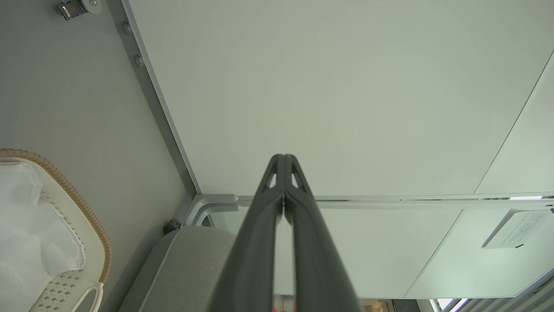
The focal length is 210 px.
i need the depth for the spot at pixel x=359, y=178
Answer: 82.3 cm
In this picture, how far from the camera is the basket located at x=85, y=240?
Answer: 37.6 cm
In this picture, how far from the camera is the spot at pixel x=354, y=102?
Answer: 64.0 cm
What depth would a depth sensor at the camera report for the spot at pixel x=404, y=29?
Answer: 51.3 cm
